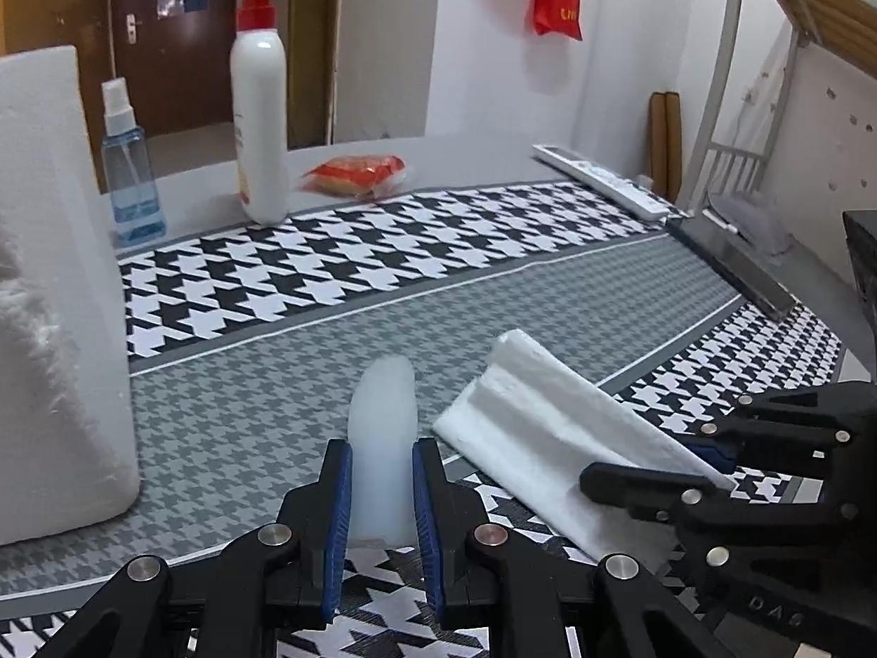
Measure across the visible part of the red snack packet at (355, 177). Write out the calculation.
Physical size ≈ 8.8 cm
Endpoints: (302, 177), (403, 177)
Size in the image = 403 - 302 = 101 px
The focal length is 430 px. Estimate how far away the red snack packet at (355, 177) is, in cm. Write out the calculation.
Distance = focal length * physical size / size in the image = 430 * 8.8 / 101 = 37.5 cm
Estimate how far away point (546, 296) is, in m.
0.264
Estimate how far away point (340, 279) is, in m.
0.264
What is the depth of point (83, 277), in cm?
14.4
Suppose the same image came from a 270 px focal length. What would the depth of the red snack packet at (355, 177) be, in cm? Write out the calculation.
Distance = focal length * physical size / size in the image = 270 * 8.8 / 101 = 23.5 cm
